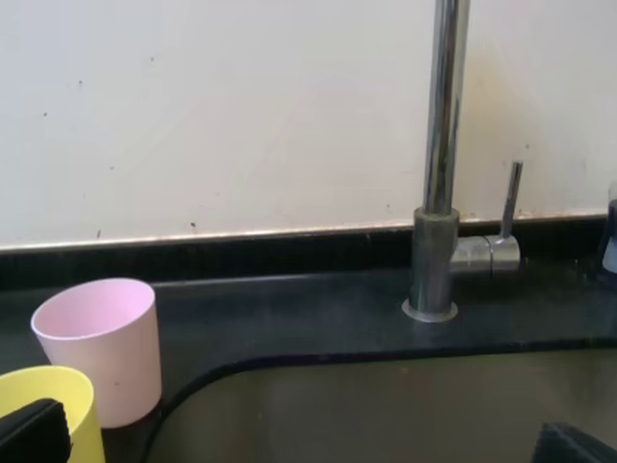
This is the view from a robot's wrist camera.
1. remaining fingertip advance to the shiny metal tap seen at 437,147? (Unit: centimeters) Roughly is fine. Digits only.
30
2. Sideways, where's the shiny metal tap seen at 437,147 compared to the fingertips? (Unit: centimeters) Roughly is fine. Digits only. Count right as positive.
10
